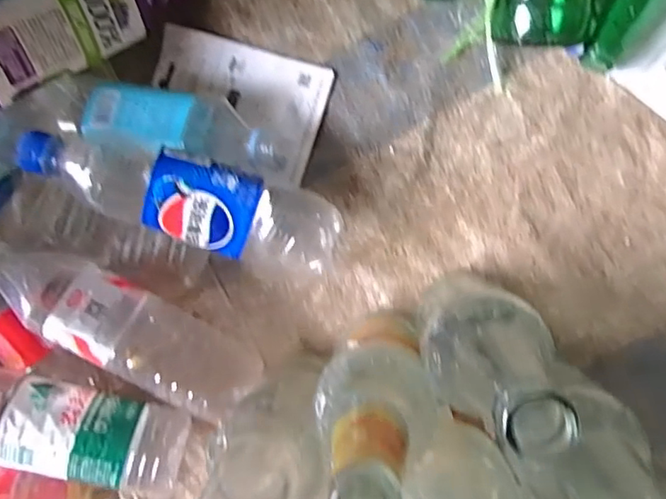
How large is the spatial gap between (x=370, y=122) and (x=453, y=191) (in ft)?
0.290

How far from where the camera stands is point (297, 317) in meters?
0.472

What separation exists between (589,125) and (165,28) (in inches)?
14.28

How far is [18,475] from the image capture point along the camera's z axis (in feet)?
1.404

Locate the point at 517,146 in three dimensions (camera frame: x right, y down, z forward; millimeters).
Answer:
(145, -81, 447)

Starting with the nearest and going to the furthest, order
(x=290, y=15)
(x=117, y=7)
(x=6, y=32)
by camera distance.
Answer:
1. (x=6, y=32)
2. (x=117, y=7)
3. (x=290, y=15)

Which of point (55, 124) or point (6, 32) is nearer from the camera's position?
point (6, 32)

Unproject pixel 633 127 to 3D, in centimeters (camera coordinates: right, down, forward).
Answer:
(23.2, -9.4, 43.9)

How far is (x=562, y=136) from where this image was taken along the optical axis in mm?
442

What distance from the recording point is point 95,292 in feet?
1.326

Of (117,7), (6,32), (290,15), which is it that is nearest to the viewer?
(6,32)

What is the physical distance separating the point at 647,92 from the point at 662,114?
0.020 m

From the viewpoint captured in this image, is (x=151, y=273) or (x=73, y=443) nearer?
(x=73, y=443)

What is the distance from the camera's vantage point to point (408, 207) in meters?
0.457

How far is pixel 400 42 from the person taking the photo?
0.462 m

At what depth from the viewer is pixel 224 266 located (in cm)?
48.7

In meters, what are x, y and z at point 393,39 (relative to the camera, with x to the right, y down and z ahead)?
(0.049, -0.172, 0.462)

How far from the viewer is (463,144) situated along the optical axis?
0.454 metres

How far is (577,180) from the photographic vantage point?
44.4cm

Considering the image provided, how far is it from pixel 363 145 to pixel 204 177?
5.54 inches

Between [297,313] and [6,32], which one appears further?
[297,313]

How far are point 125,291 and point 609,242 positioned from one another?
0.370m

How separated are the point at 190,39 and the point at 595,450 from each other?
0.431 metres
